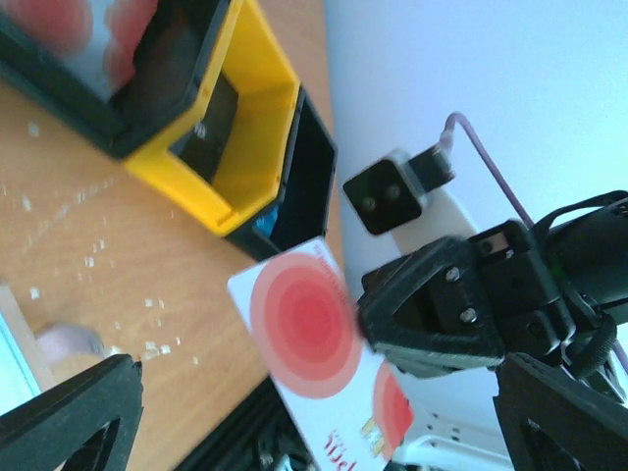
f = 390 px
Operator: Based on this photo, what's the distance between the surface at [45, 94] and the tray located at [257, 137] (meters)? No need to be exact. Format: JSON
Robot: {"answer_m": 0.20}
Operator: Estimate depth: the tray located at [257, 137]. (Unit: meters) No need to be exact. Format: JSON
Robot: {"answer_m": 0.39}
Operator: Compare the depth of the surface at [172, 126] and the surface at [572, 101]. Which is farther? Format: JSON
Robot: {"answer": "surface at [572, 101]"}
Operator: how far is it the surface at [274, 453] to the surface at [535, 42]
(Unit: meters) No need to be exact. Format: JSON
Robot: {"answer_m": 0.72}
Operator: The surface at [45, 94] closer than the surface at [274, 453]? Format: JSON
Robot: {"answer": true}
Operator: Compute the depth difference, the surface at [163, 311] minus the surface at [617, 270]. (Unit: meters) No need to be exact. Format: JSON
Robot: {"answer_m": 0.12}
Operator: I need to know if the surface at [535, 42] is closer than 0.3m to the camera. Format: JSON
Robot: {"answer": false}
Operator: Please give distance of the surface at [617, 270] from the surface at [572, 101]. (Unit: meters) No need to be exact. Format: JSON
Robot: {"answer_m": 0.51}
